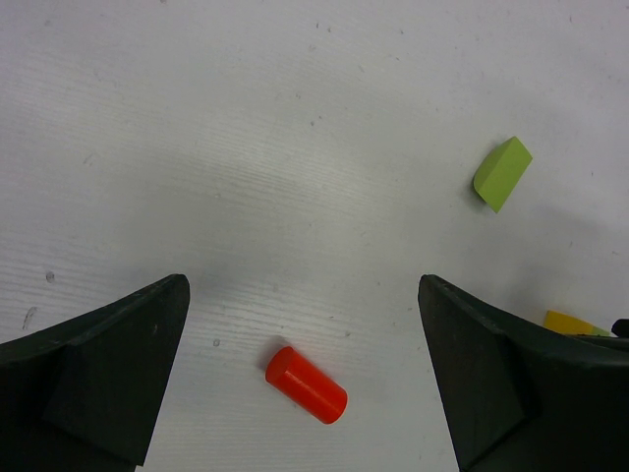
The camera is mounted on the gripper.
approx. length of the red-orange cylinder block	5.4 cm
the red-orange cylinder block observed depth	22.0 cm
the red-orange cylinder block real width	2.3 cm
